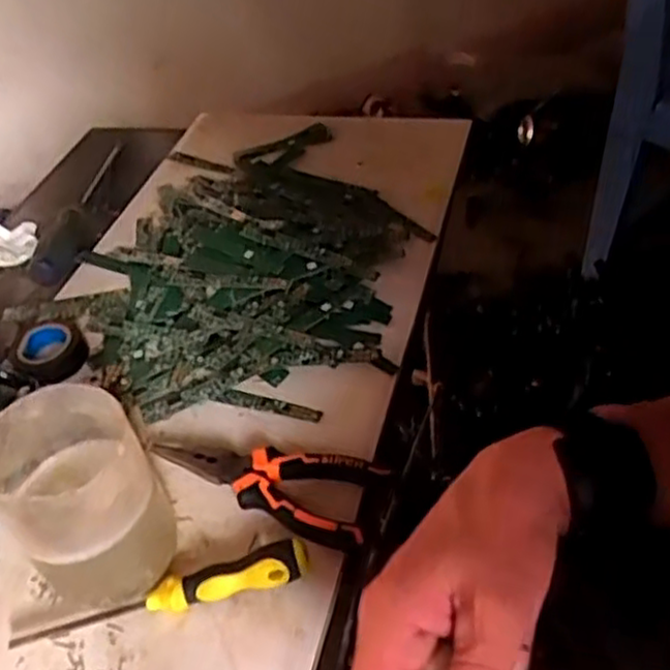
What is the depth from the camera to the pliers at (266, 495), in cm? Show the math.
Edges: (153, 452), (363, 532)
Actual size across the view: about 13.7 cm
Apparent size = sqrt((363 - 153)^2 + (532 - 452)^2) = 225 px
Focal length: about 740 px
Distance = focal length * actual size / apparent size = 740 * 13.7 / 225 = 45.1 cm
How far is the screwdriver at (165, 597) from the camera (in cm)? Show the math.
Edges: (9, 647), (307, 552)
Actual size across the view: about 16.8 cm
Apparent size = sqrt((307 - 9)^2 + (647 - 552)^2) = 313 px
Distance = focal length * actual size / apparent size = 740 * 16.8 / 313 = 39.7 cm
